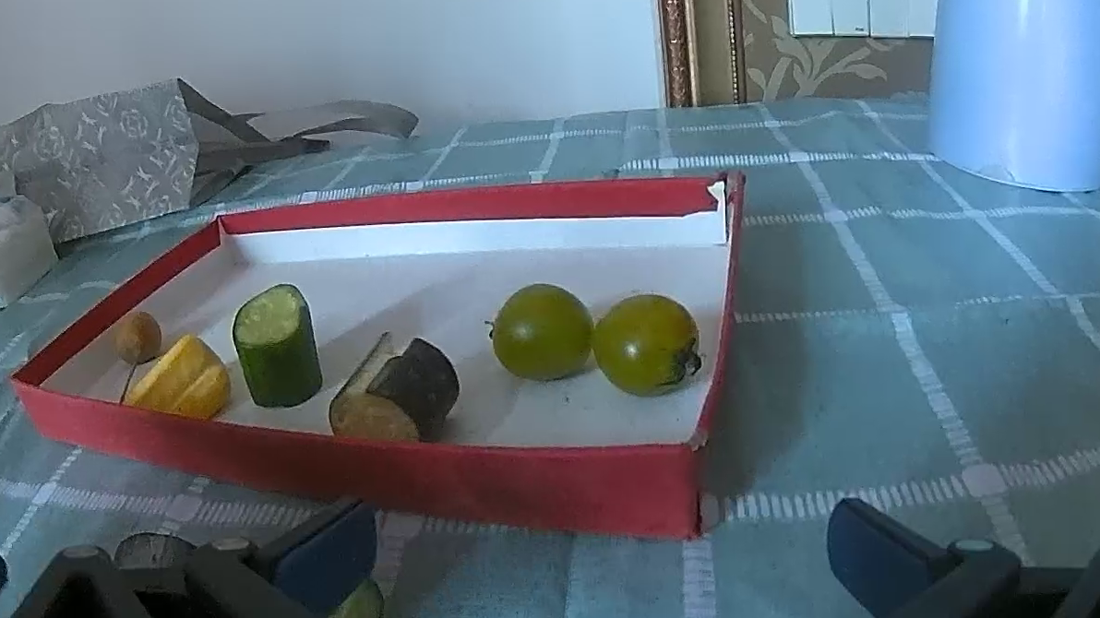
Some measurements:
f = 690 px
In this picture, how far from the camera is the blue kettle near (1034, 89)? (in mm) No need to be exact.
364
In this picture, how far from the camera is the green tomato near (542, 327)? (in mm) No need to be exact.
240
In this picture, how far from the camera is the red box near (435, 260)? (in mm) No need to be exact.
354
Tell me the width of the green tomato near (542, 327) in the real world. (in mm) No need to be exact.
37
